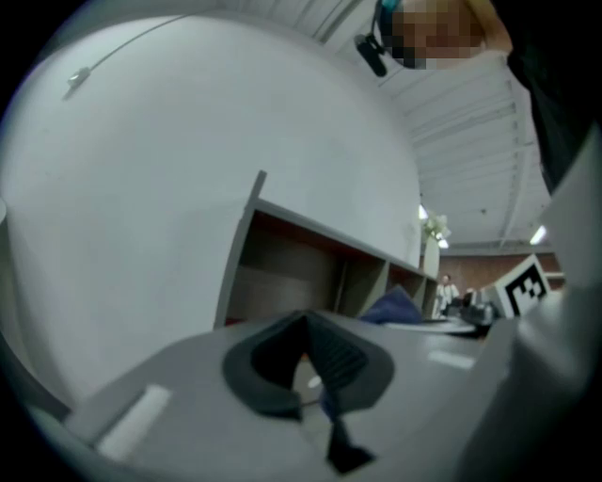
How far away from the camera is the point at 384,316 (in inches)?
5.60

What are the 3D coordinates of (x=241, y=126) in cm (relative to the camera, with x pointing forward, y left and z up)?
(28.5, 15.4, 28.8)

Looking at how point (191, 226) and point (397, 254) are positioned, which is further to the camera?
point (397, 254)

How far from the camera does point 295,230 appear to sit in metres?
0.235

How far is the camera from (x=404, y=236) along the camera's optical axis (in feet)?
2.070

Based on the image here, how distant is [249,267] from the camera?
28.7 cm

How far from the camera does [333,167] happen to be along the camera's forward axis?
16.39 inches

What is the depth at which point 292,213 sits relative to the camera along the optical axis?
336mm

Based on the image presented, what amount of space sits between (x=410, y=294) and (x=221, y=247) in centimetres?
64.1

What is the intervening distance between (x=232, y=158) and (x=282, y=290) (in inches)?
12.84

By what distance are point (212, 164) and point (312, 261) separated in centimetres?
32.9

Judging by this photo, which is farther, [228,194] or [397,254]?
[397,254]

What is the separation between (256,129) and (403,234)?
0.743 metres

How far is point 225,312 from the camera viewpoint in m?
0.146

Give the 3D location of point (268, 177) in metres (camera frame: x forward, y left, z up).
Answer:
(0.317, 0.081, 0.150)

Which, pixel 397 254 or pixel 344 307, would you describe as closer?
pixel 344 307

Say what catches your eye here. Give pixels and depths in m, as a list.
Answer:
- cloth (396, 306): 0.144 m
- shelf (281, 274): 0.319 m

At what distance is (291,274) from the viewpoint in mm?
330
